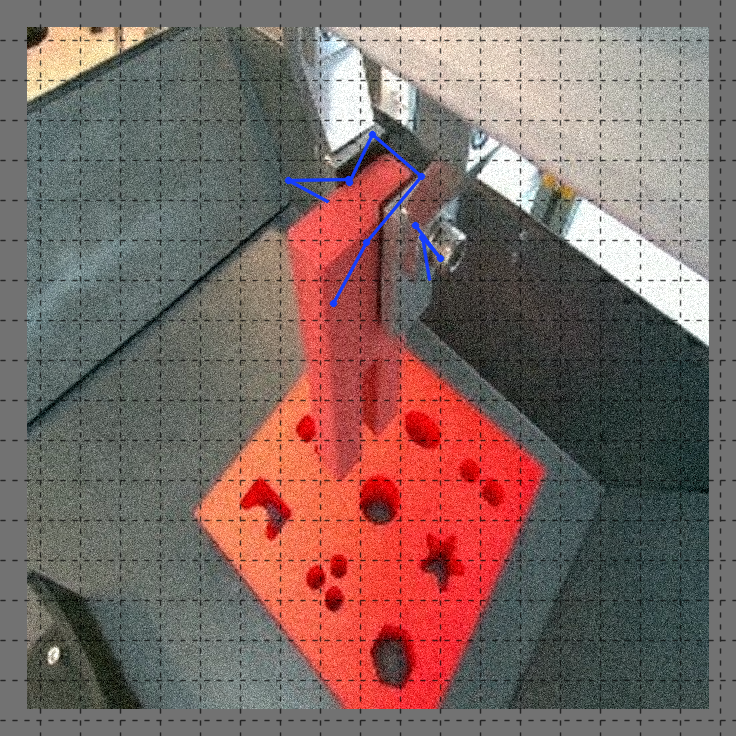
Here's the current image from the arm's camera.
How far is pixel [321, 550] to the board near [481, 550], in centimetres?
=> The straight-line distance between pixel [321, 550] and the board near [481, 550] is 13.8 cm.
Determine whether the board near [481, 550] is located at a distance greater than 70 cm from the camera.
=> No.
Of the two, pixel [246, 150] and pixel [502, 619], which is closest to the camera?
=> Weighing pixel [246, 150] against pixel [502, 619] for camera distance, the nearer is pixel [502, 619].
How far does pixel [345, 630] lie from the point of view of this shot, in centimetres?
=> The depth at pixel [345, 630] is 33.0 cm.
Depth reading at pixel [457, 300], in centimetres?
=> Pixel [457, 300] is at a depth of 47.9 cm.
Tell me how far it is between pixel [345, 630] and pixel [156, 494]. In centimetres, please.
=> Measured in 3D, the distance from pixel [345, 630] to pixel [156, 494] is 22.7 cm.
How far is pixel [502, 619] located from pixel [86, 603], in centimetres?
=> The real-world distance between pixel [502, 619] and pixel [86, 603] is approximately 38.4 cm.
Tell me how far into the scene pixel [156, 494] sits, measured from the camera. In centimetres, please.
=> Along the camera's viewing axis, pixel [156, 494] is 42.5 cm out.
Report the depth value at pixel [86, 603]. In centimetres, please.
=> Looking through the camera, pixel [86, 603] is about 38.0 cm away.
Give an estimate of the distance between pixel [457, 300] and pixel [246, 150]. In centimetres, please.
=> A straight line from pixel [457, 300] to pixel [246, 150] would be 32.8 cm long.
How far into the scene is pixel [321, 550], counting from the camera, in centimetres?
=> In this image, the depth of pixel [321, 550] is roughly 35.6 cm.
